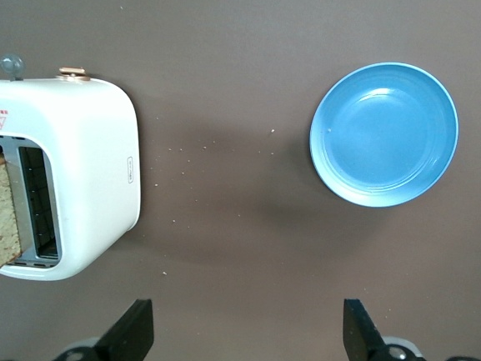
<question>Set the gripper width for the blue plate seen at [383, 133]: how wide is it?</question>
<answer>Close to 19.8 cm.</answer>
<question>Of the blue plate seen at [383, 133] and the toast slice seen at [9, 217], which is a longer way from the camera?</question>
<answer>The blue plate is the more distant one.</answer>
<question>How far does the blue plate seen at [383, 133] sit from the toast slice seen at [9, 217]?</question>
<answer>~46.5 cm</answer>
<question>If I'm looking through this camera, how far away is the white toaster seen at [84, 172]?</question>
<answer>34.5 cm.</answer>
